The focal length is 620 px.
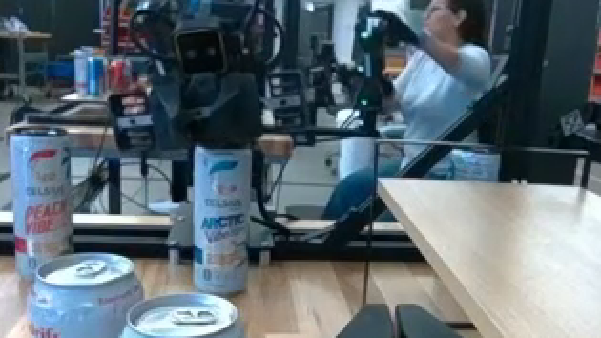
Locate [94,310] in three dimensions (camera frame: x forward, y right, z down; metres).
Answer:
(0.348, -0.115, 0.079)

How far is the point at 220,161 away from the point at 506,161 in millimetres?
347

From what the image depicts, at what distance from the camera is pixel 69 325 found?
0.34 meters

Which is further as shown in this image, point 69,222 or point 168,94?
point 69,222

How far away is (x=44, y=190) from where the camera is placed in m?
0.65

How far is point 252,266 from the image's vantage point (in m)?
0.74

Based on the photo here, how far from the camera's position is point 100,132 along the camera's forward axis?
1.79m

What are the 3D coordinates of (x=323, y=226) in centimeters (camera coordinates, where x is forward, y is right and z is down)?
(83.8, 3.2, 7.9)

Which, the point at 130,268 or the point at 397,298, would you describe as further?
the point at 397,298

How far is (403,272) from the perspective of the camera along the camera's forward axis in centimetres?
75.2

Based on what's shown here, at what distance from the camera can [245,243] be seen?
0.66 meters

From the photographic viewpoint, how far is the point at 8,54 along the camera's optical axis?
15.834 feet

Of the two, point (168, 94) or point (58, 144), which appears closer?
point (168, 94)

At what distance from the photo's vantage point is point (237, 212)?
63.6 centimetres

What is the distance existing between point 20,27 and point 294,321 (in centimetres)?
480.9

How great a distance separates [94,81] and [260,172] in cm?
171.2

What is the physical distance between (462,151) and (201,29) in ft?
1.04

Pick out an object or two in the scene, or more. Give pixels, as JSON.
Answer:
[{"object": "person", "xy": [441, 60]}]
